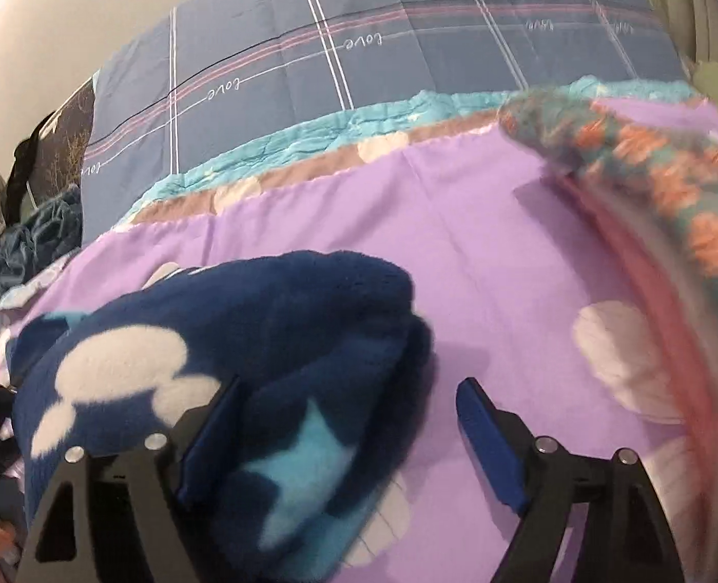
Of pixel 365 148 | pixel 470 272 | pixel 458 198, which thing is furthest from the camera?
pixel 365 148

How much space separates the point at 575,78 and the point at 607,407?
0.632 m

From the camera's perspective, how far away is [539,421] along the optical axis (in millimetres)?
98

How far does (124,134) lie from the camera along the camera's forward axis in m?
0.473

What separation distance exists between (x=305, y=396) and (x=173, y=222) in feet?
1.267

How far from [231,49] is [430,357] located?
633 millimetres

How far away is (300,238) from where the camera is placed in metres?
0.310

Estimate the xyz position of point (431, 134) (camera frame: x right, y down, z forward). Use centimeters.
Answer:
(9.1, -19.5, 35.1)

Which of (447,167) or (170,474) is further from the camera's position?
(447,167)

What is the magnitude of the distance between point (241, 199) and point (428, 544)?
1.318 feet

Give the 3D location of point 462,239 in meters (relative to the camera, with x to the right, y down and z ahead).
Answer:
(0.068, -0.034, 0.199)

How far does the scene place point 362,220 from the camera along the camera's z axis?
29.4 centimetres

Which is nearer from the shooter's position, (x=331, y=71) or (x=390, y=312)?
(x=390, y=312)

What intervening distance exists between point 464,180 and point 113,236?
1.493 feet

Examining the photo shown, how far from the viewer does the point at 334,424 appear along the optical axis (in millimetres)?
98

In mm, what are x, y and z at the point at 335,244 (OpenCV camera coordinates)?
(-21, -43, 285)

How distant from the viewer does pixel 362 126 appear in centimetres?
41.8

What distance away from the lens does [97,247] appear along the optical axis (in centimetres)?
33.5

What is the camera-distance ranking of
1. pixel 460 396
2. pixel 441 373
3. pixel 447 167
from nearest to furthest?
pixel 460 396 → pixel 441 373 → pixel 447 167

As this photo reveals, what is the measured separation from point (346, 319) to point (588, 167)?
4.55 inches

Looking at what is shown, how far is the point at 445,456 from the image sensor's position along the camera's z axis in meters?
0.103

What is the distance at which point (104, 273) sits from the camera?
0.323m

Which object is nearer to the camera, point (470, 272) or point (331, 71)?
point (470, 272)
